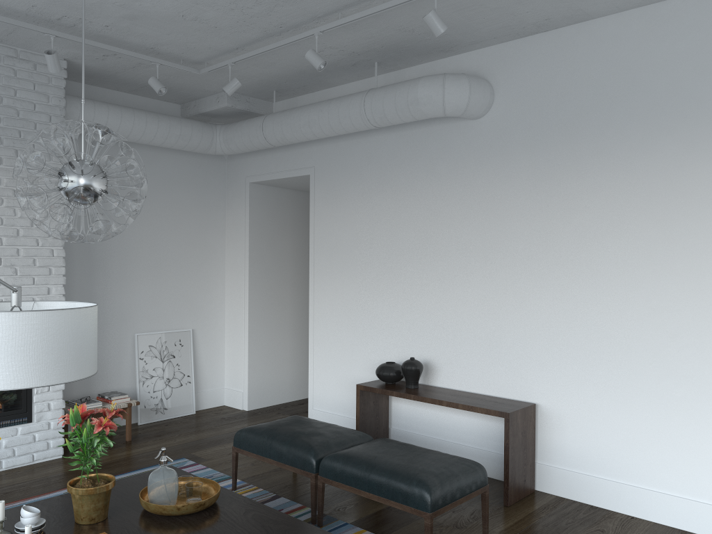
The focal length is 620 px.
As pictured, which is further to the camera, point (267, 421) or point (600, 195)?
point (267, 421)

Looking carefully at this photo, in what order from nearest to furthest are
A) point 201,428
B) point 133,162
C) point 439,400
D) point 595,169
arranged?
point 133,162 → point 595,169 → point 439,400 → point 201,428

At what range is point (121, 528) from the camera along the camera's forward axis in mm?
2753

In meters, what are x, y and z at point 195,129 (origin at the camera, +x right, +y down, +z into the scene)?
(-1.56, -1.34, 6.00)

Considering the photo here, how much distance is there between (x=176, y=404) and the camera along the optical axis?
6.31m

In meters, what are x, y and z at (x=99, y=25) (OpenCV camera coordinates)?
(-1.77, -1.67, 4.26)

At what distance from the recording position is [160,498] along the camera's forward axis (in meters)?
2.92

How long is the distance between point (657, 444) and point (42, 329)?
361cm

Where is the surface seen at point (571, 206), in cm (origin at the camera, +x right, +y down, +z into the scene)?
(146, -41, 419)

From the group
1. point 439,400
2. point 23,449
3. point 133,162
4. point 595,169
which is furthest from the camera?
point 23,449

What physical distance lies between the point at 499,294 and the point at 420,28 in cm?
198

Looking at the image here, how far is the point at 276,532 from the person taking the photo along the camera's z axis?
8.91ft

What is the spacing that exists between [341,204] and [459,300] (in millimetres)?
1525

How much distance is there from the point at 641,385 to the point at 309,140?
3628 millimetres

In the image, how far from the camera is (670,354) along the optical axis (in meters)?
3.77

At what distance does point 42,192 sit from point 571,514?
3.56m

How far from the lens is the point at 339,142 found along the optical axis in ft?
18.6

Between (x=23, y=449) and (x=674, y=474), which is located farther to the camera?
(x=23, y=449)

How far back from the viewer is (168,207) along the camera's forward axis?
20.8ft

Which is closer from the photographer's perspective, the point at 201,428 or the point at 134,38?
the point at 134,38

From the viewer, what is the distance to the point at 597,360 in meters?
4.07

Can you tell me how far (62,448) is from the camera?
4.99 metres

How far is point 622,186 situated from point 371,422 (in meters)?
2.62
